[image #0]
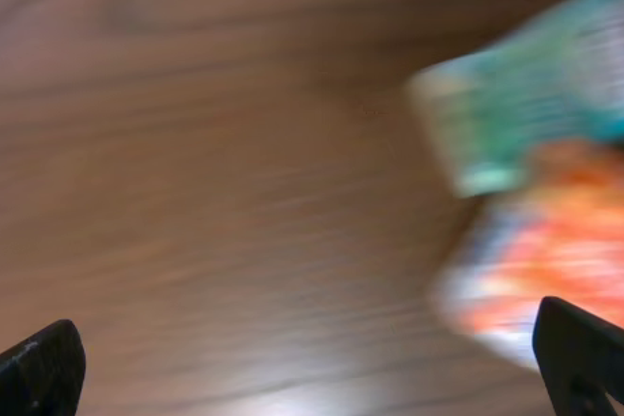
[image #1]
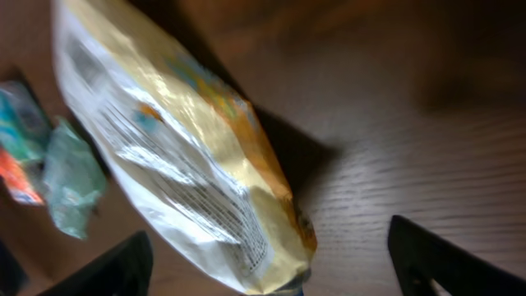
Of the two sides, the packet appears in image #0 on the right.
